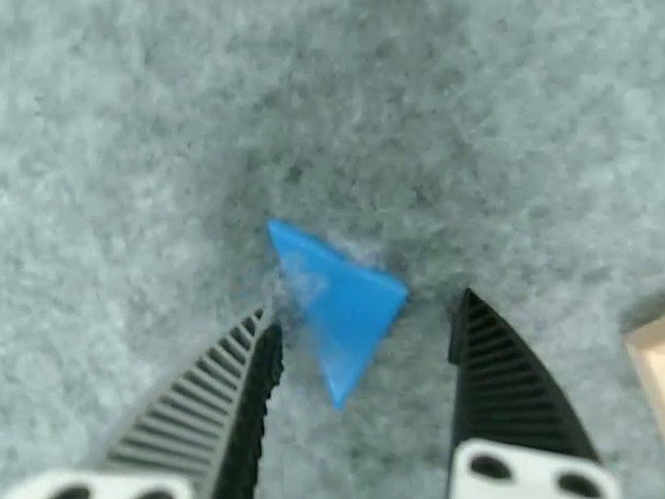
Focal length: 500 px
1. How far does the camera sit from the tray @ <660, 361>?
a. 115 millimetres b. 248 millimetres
a
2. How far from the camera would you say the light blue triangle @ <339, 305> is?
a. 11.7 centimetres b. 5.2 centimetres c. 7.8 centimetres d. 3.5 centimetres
a
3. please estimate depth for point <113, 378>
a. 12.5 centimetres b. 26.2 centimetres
a
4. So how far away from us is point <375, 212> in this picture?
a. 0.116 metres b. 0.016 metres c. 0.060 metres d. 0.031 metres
a
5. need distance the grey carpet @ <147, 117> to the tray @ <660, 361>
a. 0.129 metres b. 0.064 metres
a
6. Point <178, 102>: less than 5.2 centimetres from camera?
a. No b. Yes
a
